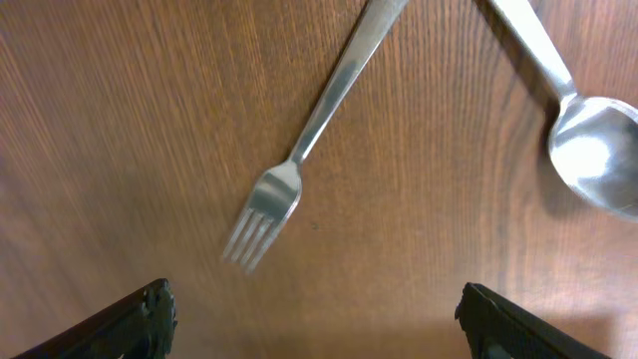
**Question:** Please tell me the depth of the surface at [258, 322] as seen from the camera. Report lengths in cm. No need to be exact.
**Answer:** around 23 centimeters

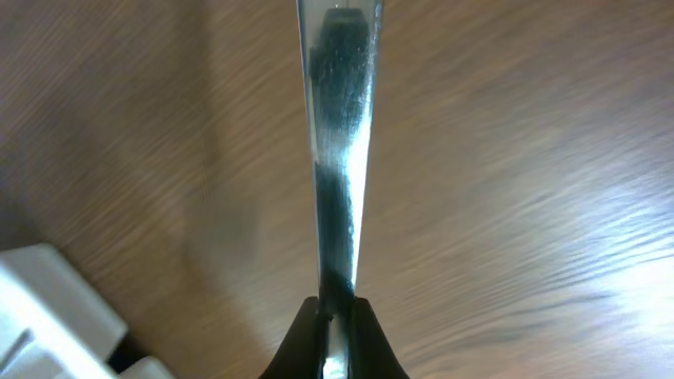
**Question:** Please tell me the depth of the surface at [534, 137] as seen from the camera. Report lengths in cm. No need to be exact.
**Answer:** around 17 centimeters

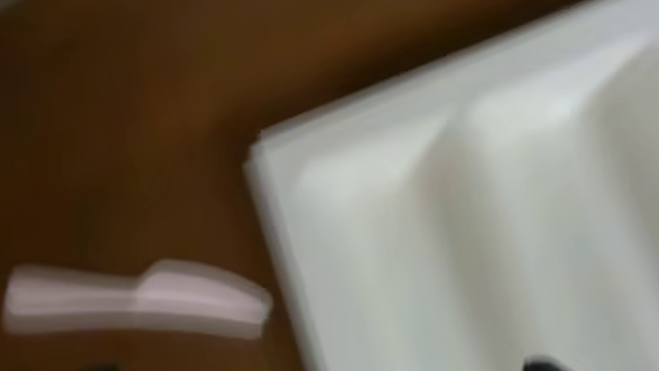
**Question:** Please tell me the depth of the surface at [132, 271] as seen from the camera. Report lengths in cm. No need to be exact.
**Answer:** around 37 centimeters

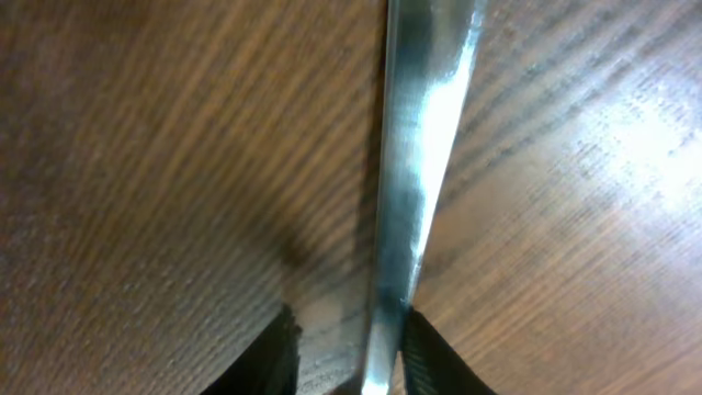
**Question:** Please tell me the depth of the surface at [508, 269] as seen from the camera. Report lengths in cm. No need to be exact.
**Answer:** around 9 centimeters

